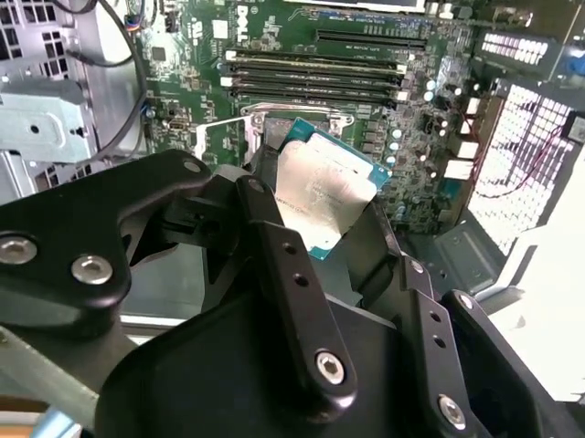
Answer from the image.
> Which is at less depth: the surface at column 526, row 405 or the surface at column 441, row 112?
The surface at column 526, row 405.
> Estimate the camera's range to the surface at column 294, row 307. Use meters.
0.073 m.
> farther from camera: the surface at column 119, row 155 or the surface at column 47, row 91?
The surface at column 119, row 155.
> What is the Euclidean distance between the surface at column 294, row 307 and the surface at column 441, row 112 (meters)?
0.307 m.
